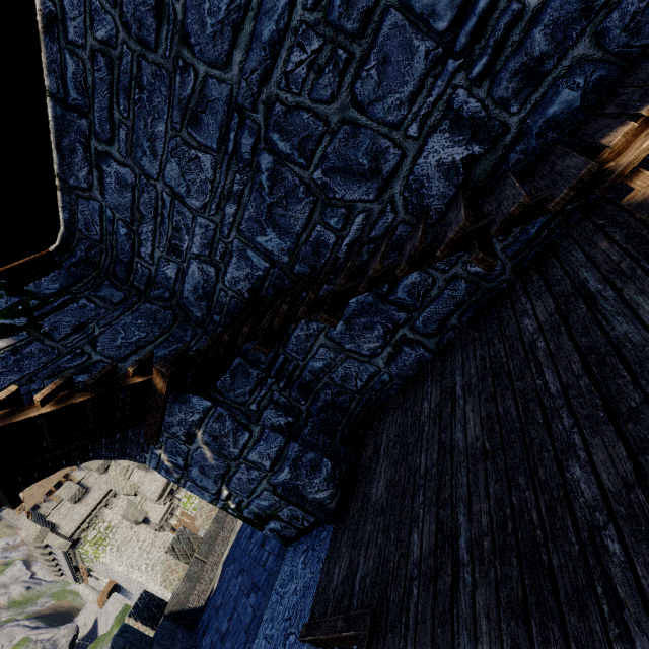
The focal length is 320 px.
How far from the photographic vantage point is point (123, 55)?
11.5 ft

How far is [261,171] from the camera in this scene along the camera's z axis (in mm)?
3762

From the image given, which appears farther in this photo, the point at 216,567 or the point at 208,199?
the point at 216,567

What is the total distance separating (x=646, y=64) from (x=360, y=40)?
211 centimetres

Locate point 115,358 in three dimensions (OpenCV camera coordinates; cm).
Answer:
(-297, 48, 460)

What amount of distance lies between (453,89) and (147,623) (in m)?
14.5

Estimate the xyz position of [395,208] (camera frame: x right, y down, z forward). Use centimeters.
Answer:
(78, -127, 354)

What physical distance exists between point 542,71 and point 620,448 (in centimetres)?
285

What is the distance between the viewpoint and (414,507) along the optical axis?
298cm

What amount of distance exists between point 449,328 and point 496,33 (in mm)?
2845

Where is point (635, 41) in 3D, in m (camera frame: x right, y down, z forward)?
(2.28, -2.08, 2.38)

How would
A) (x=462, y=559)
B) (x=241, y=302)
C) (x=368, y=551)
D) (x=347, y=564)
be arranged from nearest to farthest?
(x=462, y=559), (x=368, y=551), (x=347, y=564), (x=241, y=302)

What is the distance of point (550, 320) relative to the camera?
2.67m

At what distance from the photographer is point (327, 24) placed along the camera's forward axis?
9.35ft

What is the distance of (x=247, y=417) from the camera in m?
4.86

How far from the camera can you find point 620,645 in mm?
1265

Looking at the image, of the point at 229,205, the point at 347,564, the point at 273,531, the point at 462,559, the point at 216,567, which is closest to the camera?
the point at 462,559

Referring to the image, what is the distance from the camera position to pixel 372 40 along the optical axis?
2.82m

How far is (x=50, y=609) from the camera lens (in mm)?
72125

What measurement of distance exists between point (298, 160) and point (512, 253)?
251cm

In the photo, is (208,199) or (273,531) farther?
(273,531)

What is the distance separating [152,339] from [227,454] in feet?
7.03

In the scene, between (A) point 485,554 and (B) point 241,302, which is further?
(B) point 241,302
